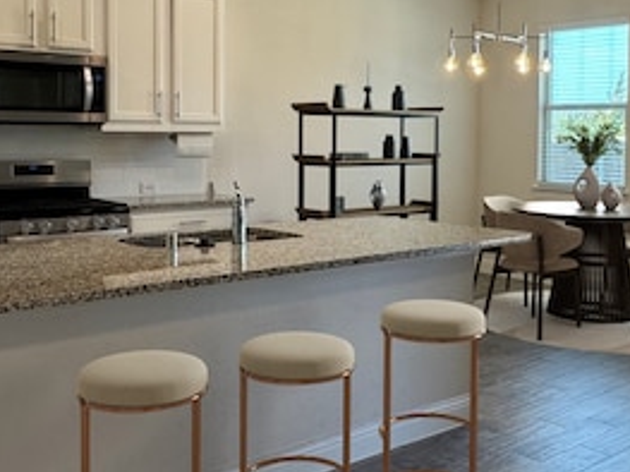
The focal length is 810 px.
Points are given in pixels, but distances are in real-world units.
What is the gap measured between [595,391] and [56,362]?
9.70 feet

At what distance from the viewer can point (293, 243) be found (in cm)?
338

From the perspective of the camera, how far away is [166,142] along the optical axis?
5.93 metres

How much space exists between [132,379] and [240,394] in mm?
555

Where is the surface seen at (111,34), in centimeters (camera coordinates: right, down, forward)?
(-131, -130, 517)

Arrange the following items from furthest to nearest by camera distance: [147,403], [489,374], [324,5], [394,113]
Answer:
[324,5], [394,113], [489,374], [147,403]

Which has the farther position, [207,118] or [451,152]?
[451,152]

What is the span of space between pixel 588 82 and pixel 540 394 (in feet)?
12.4

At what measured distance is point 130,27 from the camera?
525cm

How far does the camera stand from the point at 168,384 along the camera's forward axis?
2.39m

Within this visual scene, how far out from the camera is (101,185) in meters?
5.68

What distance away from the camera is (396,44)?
7269 mm

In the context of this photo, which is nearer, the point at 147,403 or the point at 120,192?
the point at 147,403

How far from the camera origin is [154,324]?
291 centimetres

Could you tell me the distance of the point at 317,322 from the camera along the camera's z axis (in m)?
3.37

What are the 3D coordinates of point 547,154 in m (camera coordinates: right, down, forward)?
(2.21, -0.79, 7.62)

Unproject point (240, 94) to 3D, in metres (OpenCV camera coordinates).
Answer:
(-0.58, -1.11, 6.29)

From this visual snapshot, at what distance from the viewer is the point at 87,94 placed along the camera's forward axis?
5.02 meters

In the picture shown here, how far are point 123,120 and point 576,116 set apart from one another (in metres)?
4.17

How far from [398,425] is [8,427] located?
177 centimetres

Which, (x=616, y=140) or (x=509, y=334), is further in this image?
(x=616, y=140)

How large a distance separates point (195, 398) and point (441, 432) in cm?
178

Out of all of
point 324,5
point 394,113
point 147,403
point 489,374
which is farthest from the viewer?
point 324,5
